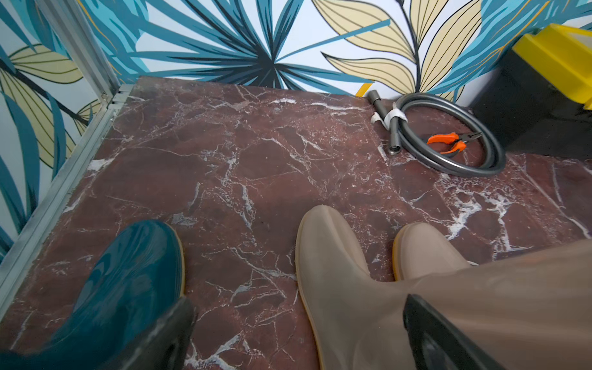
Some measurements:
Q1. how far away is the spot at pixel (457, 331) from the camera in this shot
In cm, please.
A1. 7.1 cm.

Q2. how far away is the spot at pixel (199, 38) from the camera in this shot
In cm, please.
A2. 38.2 cm.

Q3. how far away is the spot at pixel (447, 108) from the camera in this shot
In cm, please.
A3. 50.2 cm.

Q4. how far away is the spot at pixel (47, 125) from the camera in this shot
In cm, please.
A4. 32.8 cm.

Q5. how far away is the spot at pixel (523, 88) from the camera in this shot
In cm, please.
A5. 41.1 cm.

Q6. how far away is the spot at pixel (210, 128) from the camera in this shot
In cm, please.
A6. 37.8 cm.

